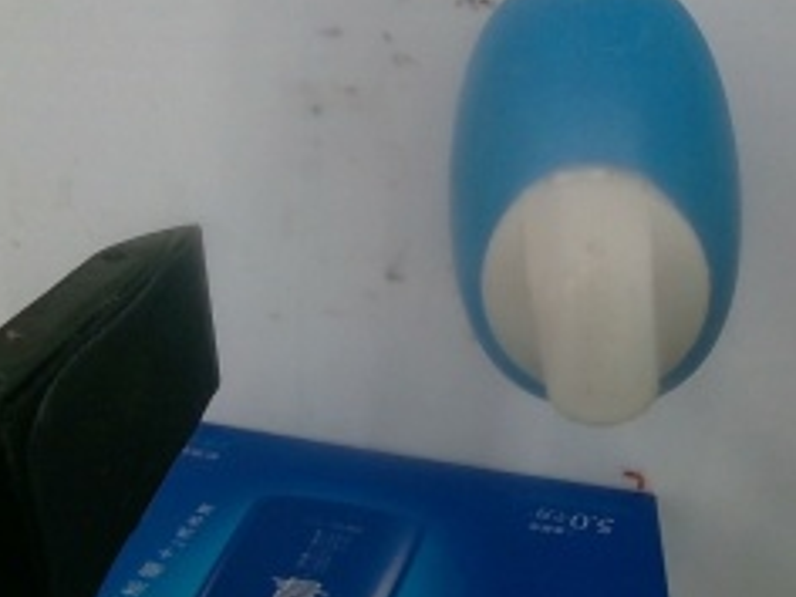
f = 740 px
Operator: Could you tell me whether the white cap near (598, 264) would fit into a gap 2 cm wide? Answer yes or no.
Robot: no
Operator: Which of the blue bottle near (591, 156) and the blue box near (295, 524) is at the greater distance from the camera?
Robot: the blue box
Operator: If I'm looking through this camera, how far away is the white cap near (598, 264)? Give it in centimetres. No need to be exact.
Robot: 10 cm
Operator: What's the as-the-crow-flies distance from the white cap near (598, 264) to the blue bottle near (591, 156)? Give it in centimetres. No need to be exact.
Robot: 2 cm
